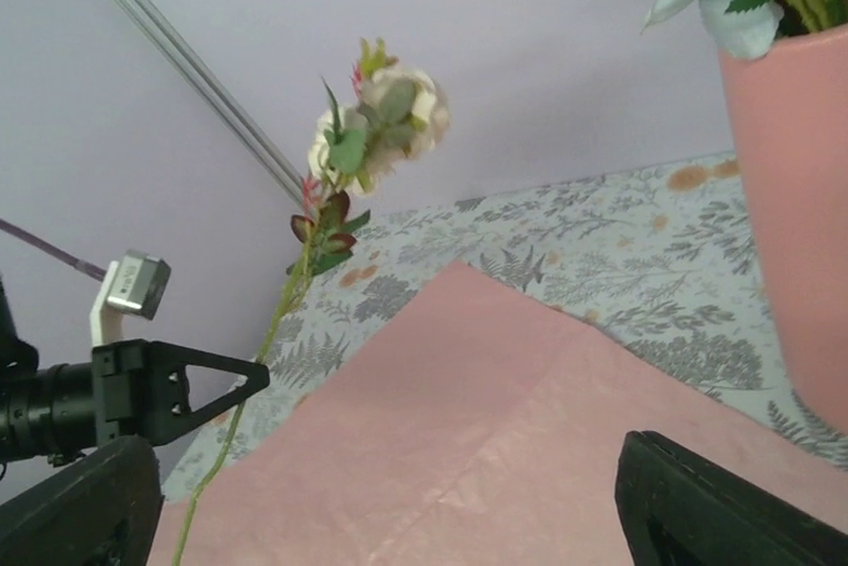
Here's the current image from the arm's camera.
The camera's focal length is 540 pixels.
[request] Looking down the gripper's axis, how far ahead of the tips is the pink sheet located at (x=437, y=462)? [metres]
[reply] 0.31 metres
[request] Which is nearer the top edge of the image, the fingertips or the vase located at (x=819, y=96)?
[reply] the vase located at (x=819, y=96)
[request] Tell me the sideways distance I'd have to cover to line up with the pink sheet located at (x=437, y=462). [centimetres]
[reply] 4 centimetres right
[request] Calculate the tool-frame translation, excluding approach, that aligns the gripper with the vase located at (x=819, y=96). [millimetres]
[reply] 160 millimetres right and 45 millimetres up
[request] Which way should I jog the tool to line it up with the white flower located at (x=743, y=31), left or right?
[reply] right
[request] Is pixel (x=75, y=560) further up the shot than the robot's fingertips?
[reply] no
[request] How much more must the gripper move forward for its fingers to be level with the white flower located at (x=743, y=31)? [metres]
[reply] 0.15 metres
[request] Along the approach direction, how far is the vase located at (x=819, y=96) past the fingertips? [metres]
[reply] 0.14 metres
